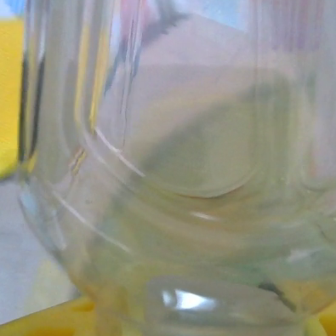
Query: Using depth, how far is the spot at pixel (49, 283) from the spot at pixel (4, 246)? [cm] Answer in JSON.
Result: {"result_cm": 10.4}
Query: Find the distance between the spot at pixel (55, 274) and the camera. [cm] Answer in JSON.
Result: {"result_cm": 46.2}
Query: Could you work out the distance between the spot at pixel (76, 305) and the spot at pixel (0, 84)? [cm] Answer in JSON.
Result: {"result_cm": 8.4}
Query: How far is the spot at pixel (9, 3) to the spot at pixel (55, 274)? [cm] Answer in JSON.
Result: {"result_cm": 40.3}
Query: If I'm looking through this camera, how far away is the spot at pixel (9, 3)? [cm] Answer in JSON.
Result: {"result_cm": 51.0}
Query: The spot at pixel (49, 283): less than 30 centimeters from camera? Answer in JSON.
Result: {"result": false}
